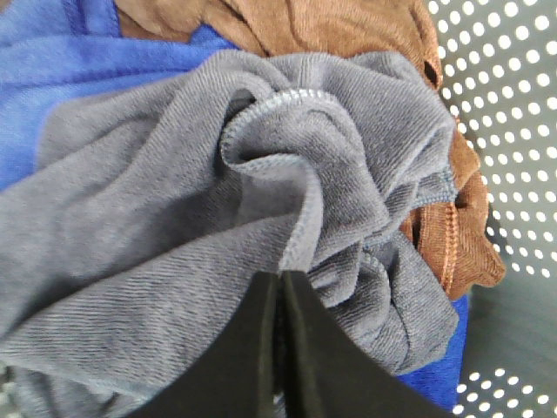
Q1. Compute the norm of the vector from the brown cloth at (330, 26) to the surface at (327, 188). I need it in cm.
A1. 7.6 centimetres

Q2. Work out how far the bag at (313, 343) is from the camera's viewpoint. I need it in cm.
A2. No bag in view, so I can't say.

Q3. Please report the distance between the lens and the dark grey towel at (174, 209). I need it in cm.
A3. It's roughly 18.2 centimetres from the lens.

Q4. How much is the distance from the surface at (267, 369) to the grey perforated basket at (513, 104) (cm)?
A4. Just about 17.3 centimetres.

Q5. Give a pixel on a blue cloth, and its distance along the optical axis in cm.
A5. (52, 61), 18.7 centimetres

